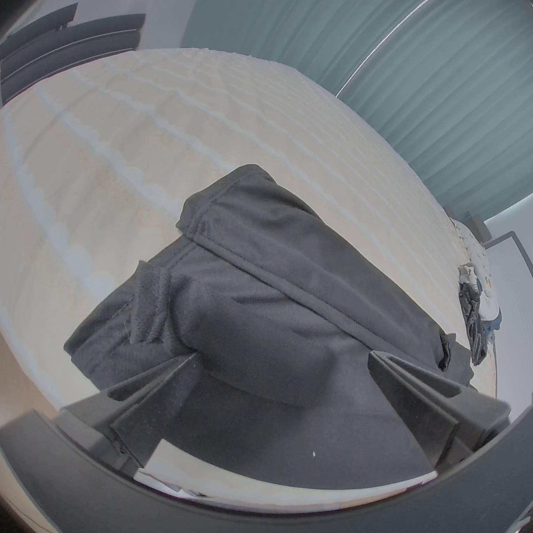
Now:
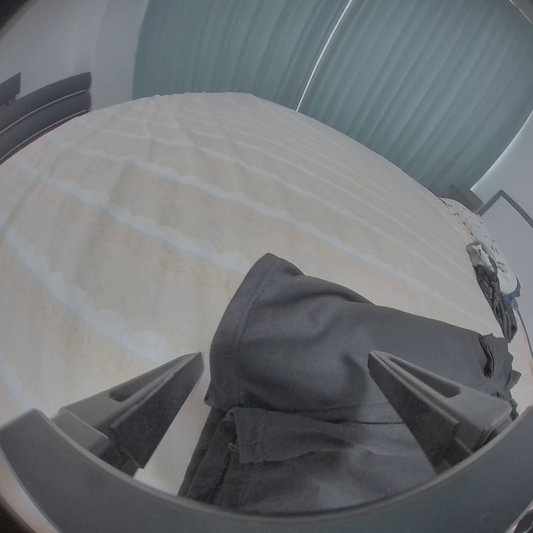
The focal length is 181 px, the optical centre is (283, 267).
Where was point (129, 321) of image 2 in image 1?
[146, 175]
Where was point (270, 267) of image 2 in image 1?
[252, 170]
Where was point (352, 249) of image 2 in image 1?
[331, 198]
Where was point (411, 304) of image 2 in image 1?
[372, 259]
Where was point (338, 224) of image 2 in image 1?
[326, 178]
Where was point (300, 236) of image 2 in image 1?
[288, 172]
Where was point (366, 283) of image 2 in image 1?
[333, 222]
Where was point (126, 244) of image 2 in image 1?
[160, 137]
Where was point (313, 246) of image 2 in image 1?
[297, 181]
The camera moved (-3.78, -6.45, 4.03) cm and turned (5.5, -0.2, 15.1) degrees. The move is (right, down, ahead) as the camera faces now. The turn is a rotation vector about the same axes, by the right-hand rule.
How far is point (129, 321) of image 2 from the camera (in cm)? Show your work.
Match in image 1: (146, 175)
Lens distortion: too large to triangulate
Depth by eye ~ 8.4 cm
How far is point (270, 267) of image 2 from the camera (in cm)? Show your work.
Match in image 1: (252, 170)
Lens distortion: too large to triangulate
Depth by eye ~ 12.4 cm
